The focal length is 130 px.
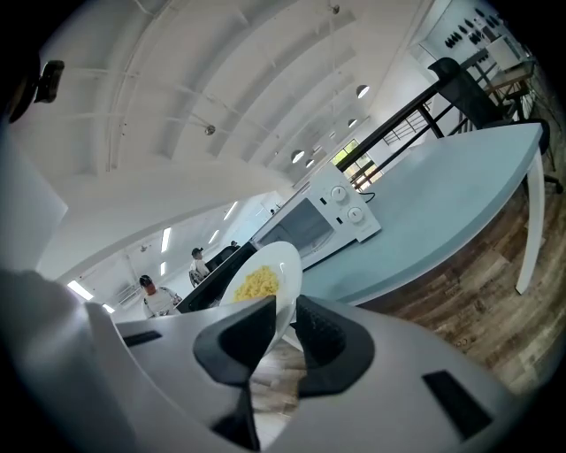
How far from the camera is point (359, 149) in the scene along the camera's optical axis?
2.833ft

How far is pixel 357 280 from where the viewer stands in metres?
0.292

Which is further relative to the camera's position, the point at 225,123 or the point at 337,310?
the point at 225,123

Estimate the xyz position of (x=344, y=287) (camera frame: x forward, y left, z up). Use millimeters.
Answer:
(312, -154, -151)

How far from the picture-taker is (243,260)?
1.612 ft

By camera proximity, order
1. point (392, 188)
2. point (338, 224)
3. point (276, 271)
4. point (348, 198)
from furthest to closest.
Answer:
point (392, 188)
point (338, 224)
point (348, 198)
point (276, 271)

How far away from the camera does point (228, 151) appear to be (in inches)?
139.98

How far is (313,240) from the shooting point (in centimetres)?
58.3

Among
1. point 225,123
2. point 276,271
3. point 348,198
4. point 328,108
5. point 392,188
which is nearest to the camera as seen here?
point 276,271

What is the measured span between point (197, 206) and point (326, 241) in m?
2.556

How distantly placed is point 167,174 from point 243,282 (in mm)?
3063

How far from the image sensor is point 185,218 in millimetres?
2074

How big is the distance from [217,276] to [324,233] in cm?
44.0

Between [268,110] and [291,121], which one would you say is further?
[291,121]

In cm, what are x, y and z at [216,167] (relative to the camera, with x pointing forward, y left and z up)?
(324.5, 187.2, 166.9)

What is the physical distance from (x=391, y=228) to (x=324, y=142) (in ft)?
20.761

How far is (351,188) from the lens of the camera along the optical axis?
331mm

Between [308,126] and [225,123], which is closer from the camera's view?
[225,123]

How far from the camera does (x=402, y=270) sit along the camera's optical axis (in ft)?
0.691

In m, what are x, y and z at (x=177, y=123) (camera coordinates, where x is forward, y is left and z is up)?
(1.718, 2.026, 1.987)

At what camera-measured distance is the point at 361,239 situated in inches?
14.88

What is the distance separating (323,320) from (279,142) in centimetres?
556.6

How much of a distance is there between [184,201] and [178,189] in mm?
288
